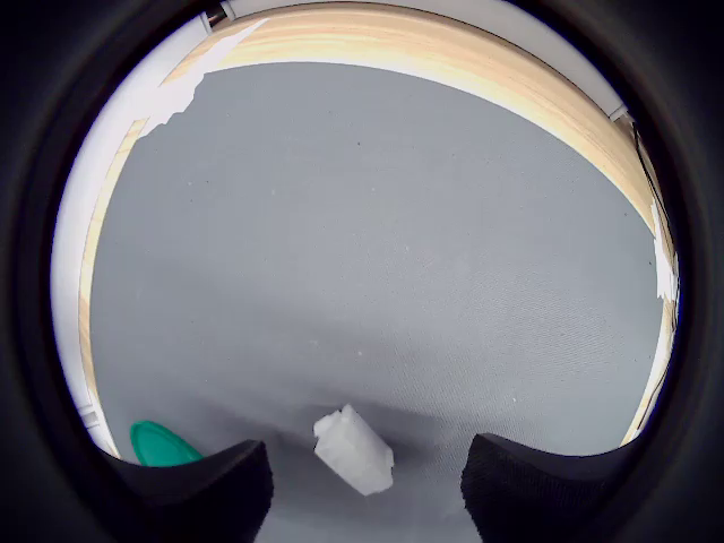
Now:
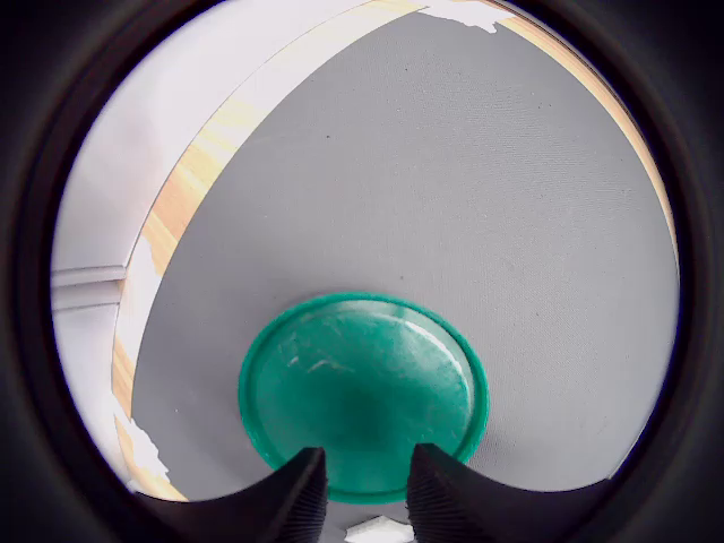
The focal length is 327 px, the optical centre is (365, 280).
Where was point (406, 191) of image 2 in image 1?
[132, 356]
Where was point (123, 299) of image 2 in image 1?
[100, 422]
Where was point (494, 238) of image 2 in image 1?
[172, 376]
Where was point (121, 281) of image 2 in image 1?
[94, 412]
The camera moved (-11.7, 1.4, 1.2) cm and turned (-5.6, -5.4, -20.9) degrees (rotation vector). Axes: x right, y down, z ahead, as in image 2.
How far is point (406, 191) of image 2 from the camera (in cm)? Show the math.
In image 1: (132, 356)
Lens distortion: too large to triangulate
Estimated depth ≈ 9.8 cm
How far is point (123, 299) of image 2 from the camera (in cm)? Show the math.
In image 1: (100, 422)
Lens distortion: too large to triangulate
Estimated depth ≈ 11.3 cm
